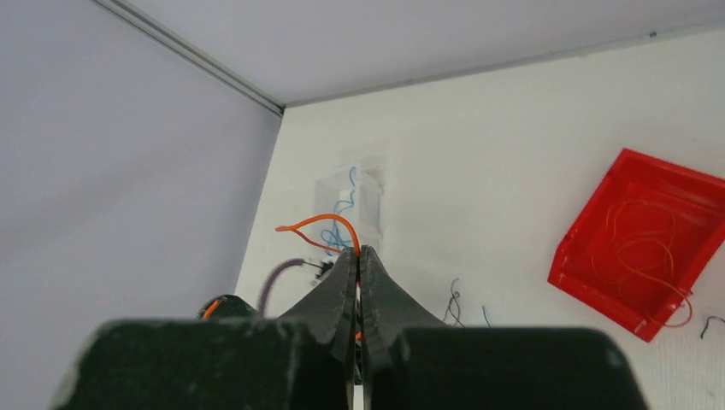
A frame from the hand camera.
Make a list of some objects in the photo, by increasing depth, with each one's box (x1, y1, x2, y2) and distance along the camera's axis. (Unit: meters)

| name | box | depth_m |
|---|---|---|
| red plastic bin | [548, 149, 725, 342] | 0.440 |
| clear plastic container | [309, 164, 382, 258] | 0.726 |
| blue cable | [321, 167, 357, 255] | 0.726 |

